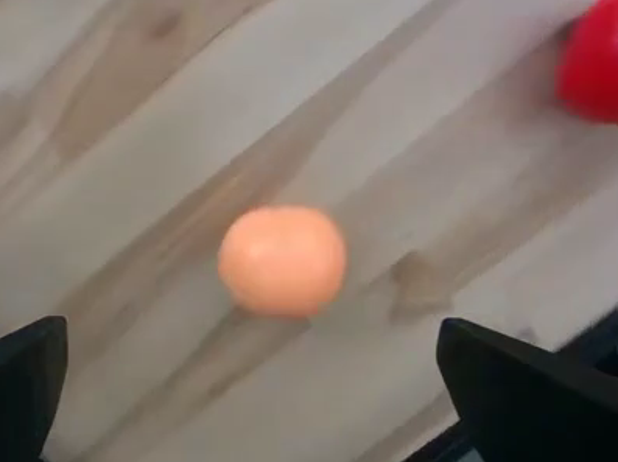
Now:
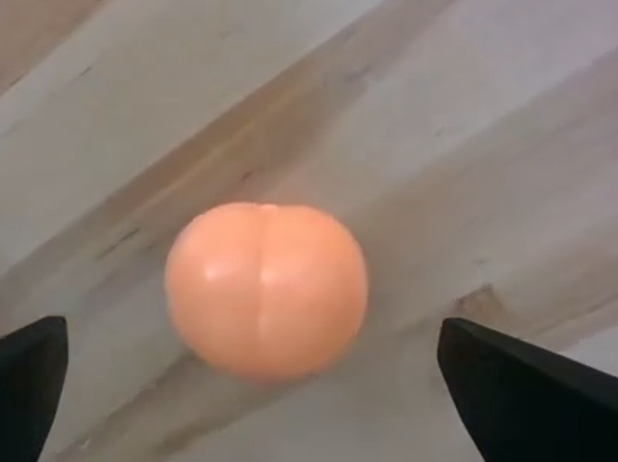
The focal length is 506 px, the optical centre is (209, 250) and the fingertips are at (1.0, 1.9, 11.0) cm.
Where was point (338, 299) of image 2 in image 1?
[327, 266]
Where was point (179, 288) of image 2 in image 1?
[234, 265]
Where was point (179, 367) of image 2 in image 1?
[217, 330]
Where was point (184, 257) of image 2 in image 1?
[236, 244]
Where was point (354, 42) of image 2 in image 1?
[316, 105]
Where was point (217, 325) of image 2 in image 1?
[260, 287]
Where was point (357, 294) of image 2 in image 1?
[338, 262]
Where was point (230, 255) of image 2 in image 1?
[265, 241]
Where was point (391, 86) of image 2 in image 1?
[341, 131]
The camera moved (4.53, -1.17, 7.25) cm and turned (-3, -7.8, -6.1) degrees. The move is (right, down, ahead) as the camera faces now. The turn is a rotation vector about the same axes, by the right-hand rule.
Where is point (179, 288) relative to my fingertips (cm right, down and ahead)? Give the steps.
In image 1: (234, 265)
Lens distortion: small
Corrected for the turn = (234, 265) rotated by (3, 7.8, 6.1) degrees = (303, 245)
Disparity in x = 303 − 179 = 124 px
Pixels from centre = 303 − 209 = 94 px
Depth = (focal length × move right − pixels from centre × move ahead) / disparity = (506 × 4.53 − 94 × 7.25) / 124 = (2292.18 − 681.5) / 124 = 1610.68 / 124 = 13.0 cm
Right of the camera = (x − centre x) × depth / focal length = (179 − 209) × 13.0 / 506 = -0.8 cm
Down from the camera = (y − centre y) × depth / focal length = (288 − 250) × 13.0 / 506 = 1.0 cm
From the fingertips = (right, down, depth) − fingertips = (-0.8, 1.0, 13.0) − (1.0, 1.9, 11.0) = (-1.8, -0.9, 2.0) cm
If I closed now, would that point be between the fingertips? no
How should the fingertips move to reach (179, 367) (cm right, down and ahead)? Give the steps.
In image 1: (217, 330)
Lens distortion: small
Corrected for the turn = (217, 330) rotated by (3, 7.8, 6.1) degrees = (279, 308)
Disparity in x = 279 − 179 = 100 px
Pixels from centre = 279 − 209 = 70 px
Depth = (focal length × move right − pixels from centre × move ahead) / disparity = (506 × 4.53 − 70 × 7.25) / 100 = (2292.18 − 507.5) / 100 = 1784.68 / 100 = 17.8 cm
Right of the camera = (x − centre x) × depth / focal length = (179 − 209) × 17.8 / 506 = -1.1 cm
Down from the camera = (y − centre y) × depth / focal length = (367 − 250) × 17.8 / 506 = 4.1 cm
From the fingertips = (right, down, depth) − fingertips = (-1.1, 4.1, 17.8) − (1.0, 1.9, 11.0) = (-2.1, 2.2, 6.8) cm
If I closed now, would that point be between the fingertips? no
